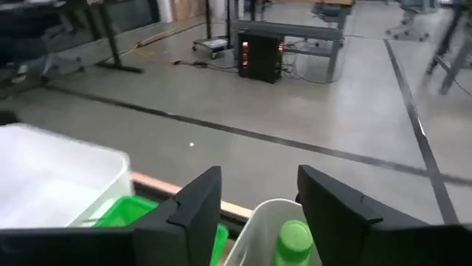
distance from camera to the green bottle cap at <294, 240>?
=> 15 centimeters
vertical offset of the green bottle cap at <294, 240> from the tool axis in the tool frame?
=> Down 6 centimeters
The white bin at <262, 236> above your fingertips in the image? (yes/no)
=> No
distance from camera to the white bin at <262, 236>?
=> 20 centimeters
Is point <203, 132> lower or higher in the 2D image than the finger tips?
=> Higher
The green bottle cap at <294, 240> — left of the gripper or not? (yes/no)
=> No
